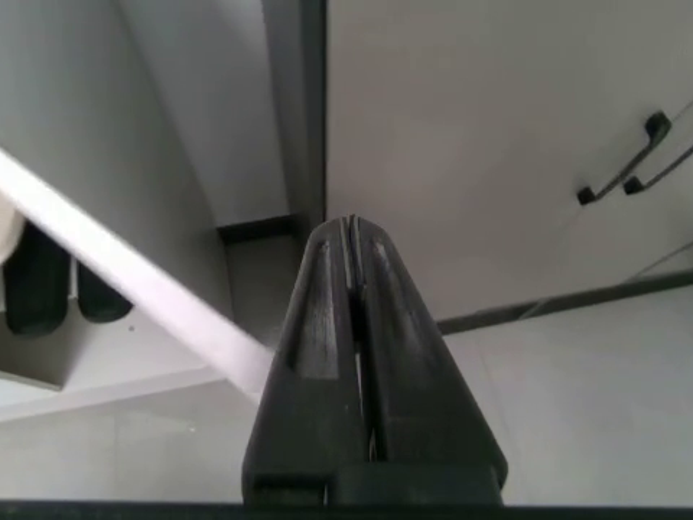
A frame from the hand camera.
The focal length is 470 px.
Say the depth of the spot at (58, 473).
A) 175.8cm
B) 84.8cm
B)
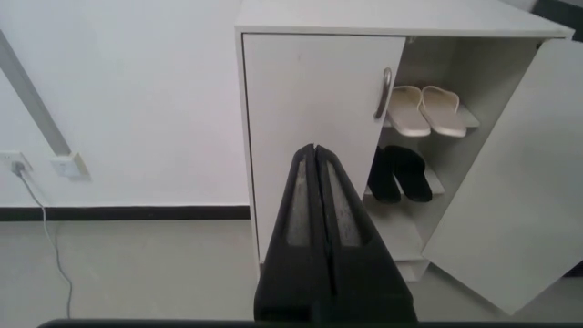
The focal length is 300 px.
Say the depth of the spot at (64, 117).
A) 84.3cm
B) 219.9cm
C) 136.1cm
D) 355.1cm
A)
